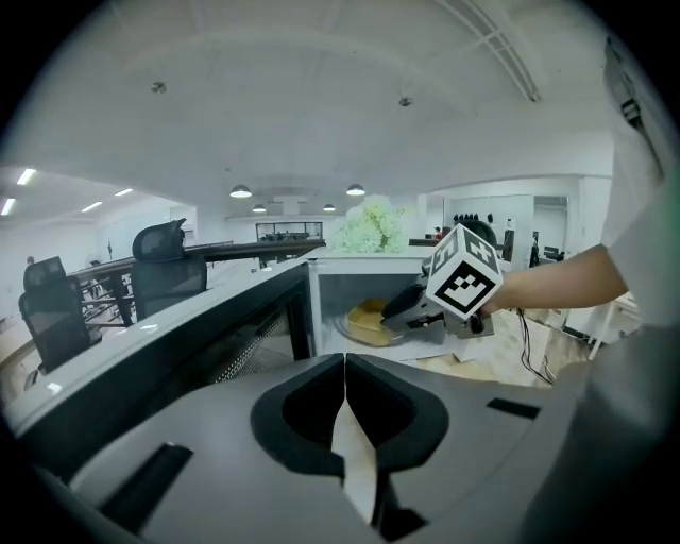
Depth estimate for the spot at pixel <423, 132>, please.
1: 8.6 ft
2: 15.8 ft
-> 1
1.5 ft — is the spot at pixel <352, 270> closer than that to the camera?
1: No
2: Yes
-> 2
Is the spot at pixel <362, 150> less than 27 ft away from where the picture was taken?
1: No
2: Yes
-> 2
What's the distance to the spot at pixel <465, 293> from the camera position?
1: 0.8 ft
2: 0.5 ft
-> 2
Need the farther of the spot at pixel <230, 170> and the spot at pixel <295, 139> from the camera.
1: the spot at pixel <295, 139>
2: the spot at pixel <230, 170>
-> 2
The spot at pixel <473, 203> is how far from the camera?
1: 12.4 ft
2: 25.9 ft
-> 1
